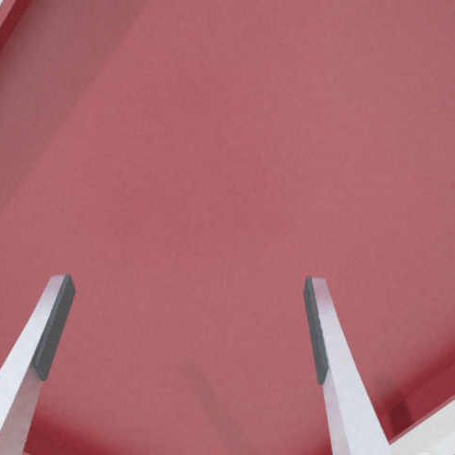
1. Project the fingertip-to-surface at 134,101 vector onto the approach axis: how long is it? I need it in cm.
4.0 centimeters
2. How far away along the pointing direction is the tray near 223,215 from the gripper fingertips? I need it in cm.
3.1 centimeters
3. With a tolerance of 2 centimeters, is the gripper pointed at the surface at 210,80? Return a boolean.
false
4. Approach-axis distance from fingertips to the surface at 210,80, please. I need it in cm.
4.3 centimeters
